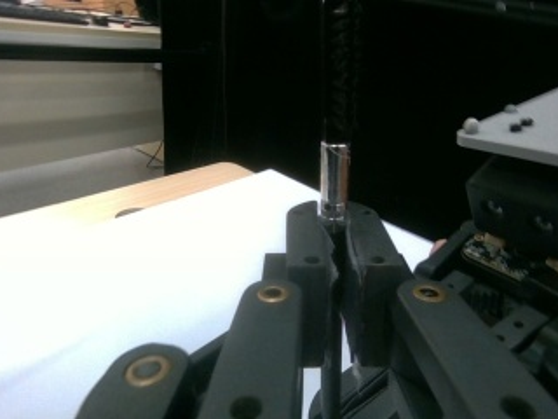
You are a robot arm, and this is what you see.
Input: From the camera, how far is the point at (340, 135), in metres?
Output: 0.08 m
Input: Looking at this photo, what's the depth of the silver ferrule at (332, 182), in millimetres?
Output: 88 mm
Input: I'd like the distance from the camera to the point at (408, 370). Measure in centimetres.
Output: 7 cm
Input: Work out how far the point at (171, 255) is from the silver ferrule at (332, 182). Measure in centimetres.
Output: 34 cm
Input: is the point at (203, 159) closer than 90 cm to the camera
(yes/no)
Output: No
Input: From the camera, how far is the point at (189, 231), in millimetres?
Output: 448 mm
